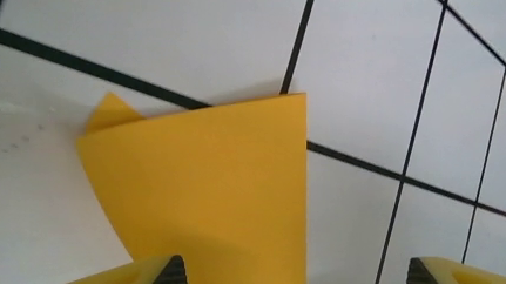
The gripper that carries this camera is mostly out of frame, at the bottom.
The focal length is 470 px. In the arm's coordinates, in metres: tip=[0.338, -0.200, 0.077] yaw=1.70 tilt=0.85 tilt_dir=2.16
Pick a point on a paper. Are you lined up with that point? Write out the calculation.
Paper: at (211, 189)
Where the gripper would land if lowered vertically: (135, 202)
Error right in the image: about 0.027 m
Error up in the image: about -0.001 m
Image right, in the arm's axes = (cos(yaw), sin(yaw)) = (cos(1.70), sin(1.70)) = (-0.129, 0.992)
Image up, in the arm's axes = (-sin(yaw), cos(yaw)) = (-0.992, -0.129)
Move = error right * image right + error up * image up = 0.027 * (-0.129, 0.992) + (-0.001) * (-0.992, -0.129) = (-0.002, 0.027) m
Goal = tip + move = (0.338, -0.200) + (-0.002, 0.027) = (0.336, -0.173) m
Length of the move = sqrt((-0.002)^2 + 0.027^2) = 0.027 m
Lined up (within 0.02 m)? 0.027 >= 0.02, so no
